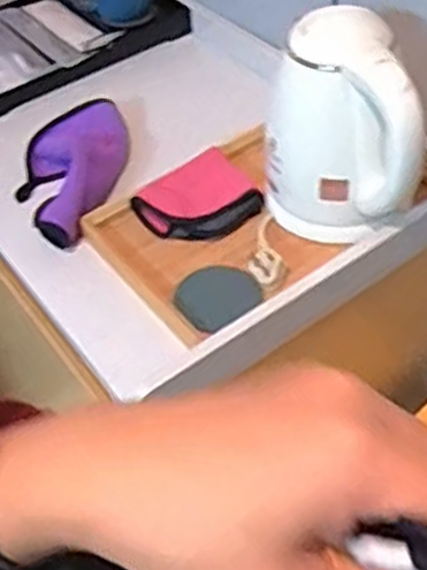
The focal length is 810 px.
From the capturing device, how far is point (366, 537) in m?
0.232

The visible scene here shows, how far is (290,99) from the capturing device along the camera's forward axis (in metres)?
0.739

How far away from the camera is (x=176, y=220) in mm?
815

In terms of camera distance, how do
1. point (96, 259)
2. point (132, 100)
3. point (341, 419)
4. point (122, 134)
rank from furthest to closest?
1. point (132, 100)
2. point (122, 134)
3. point (96, 259)
4. point (341, 419)

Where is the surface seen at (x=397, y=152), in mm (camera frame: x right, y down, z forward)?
(158, -114, 686)

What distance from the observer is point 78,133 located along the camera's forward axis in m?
0.880

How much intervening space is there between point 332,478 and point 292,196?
58.0 cm

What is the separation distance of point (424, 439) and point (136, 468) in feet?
0.273

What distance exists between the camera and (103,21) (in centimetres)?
109.8

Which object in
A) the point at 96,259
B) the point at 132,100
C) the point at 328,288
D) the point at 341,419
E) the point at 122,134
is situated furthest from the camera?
the point at 132,100

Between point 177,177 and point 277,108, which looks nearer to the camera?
point 277,108

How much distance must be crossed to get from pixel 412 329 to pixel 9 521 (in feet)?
2.361

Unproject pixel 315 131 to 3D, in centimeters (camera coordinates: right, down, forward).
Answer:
(9.5, -14.2, 73.9)

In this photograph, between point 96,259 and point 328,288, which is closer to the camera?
point 328,288

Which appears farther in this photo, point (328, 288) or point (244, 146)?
point (244, 146)

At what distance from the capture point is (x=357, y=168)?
0.734 m

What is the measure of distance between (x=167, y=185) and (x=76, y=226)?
103mm

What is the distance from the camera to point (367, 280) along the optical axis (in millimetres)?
769

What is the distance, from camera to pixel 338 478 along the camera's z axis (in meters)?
0.219

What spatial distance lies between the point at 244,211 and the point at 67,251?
18.6 cm

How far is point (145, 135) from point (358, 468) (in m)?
0.812

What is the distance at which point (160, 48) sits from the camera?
3.539 feet

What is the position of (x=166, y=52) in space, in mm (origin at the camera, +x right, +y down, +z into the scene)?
(-65, -320, 1082)
